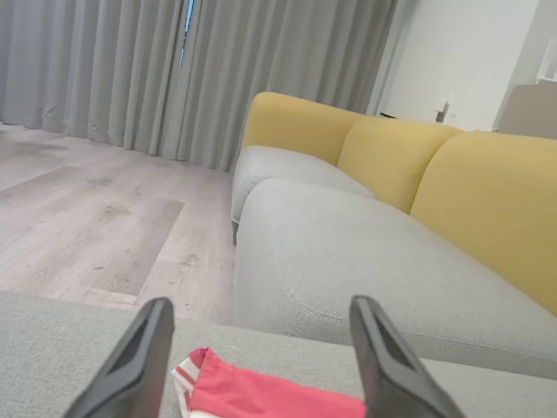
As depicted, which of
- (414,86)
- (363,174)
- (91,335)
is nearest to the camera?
(91,335)

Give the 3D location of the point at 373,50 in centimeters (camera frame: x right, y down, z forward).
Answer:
(72.8, -120.8, 368.9)

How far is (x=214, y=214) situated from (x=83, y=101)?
191.3 cm

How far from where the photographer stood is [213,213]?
90.72 inches

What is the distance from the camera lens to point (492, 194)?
1234 mm

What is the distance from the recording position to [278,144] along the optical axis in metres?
2.871

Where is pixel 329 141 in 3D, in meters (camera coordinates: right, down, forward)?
(0.309, -0.406, 2.843)

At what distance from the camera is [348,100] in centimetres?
373.1

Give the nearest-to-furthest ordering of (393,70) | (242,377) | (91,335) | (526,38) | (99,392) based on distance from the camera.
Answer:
(99,392) < (242,377) < (91,335) < (526,38) < (393,70)

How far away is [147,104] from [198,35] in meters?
0.637

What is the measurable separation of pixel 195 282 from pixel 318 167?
3.433 ft

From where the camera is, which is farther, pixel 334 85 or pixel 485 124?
pixel 334 85

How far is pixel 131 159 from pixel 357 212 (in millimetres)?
2337

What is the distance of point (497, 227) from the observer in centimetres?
116.8

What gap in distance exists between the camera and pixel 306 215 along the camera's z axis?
1067 mm

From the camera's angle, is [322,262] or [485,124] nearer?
[322,262]

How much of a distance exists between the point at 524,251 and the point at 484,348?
49.7 centimetres

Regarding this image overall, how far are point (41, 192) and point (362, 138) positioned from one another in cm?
161.1

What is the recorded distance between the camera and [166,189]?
254.4 centimetres

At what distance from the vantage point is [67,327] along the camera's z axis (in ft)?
1.153

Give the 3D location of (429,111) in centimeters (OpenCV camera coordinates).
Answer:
(80.6, -51.7, 253.3)

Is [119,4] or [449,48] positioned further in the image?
[119,4]

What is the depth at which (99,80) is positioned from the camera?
3.489 meters
